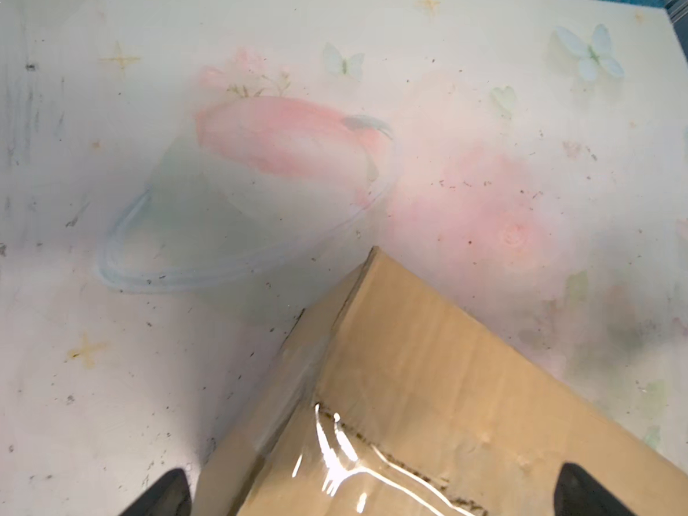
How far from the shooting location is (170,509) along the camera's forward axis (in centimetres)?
8.5

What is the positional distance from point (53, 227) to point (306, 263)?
0.182 m

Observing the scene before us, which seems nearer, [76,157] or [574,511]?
[574,511]

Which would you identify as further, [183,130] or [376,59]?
[376,59]

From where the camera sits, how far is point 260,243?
33.1 cm

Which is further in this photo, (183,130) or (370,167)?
(370,167)

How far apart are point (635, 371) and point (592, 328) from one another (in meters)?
0.067

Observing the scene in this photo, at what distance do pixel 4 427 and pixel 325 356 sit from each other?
24.2cm

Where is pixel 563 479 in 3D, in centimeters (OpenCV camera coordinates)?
(5.0, 4.7, 8.6)

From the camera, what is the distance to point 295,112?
0.370m

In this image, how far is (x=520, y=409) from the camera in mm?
167

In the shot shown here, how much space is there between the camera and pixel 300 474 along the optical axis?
0.439 ft

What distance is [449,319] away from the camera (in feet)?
0.555

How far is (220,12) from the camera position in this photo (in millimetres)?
374

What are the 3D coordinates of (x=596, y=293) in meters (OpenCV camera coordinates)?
(0.285, 0.038, 0.417)

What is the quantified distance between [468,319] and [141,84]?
1.052ft

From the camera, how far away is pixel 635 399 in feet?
1.296
